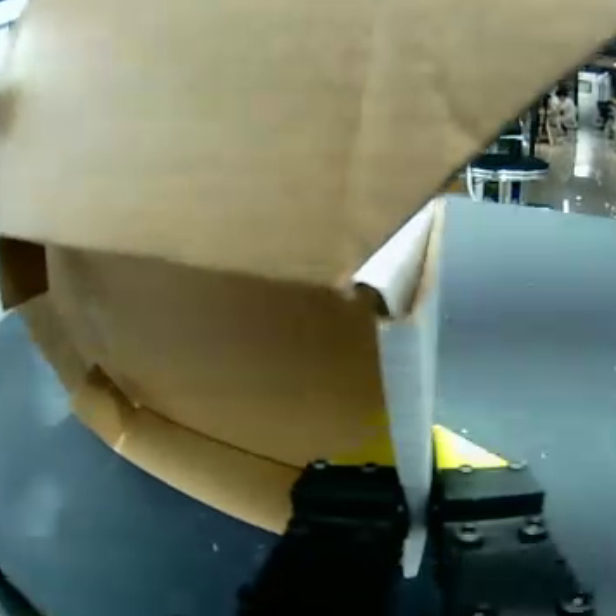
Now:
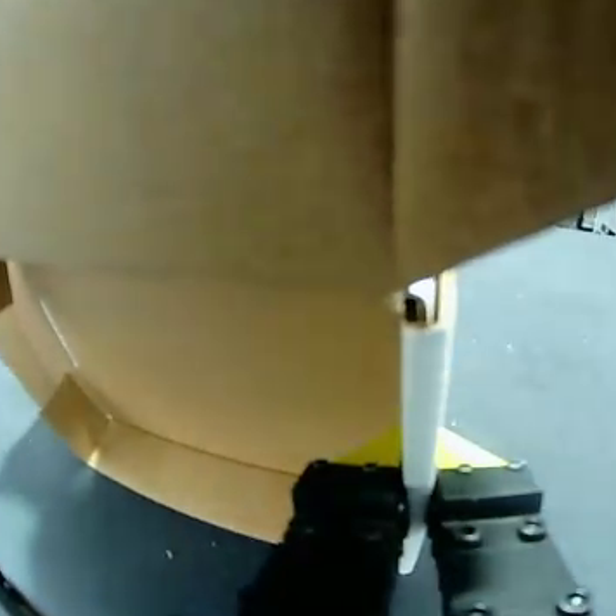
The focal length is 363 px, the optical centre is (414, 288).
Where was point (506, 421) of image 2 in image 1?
[591, 455]
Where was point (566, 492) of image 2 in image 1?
out of view
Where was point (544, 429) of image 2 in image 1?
out of view
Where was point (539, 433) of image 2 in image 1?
out of view
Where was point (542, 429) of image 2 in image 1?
out of view
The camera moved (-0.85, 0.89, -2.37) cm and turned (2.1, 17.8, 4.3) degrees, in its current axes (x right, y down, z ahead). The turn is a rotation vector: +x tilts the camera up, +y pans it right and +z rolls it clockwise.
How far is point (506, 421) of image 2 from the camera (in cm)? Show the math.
In image 1: (591, 455)
Lens distortion: too large to triangulate
Depth ~ 20.0 cm
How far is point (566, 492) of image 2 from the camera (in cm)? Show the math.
In image 1: out of view, so can't triangulate
Depth ~ 15.4 cm
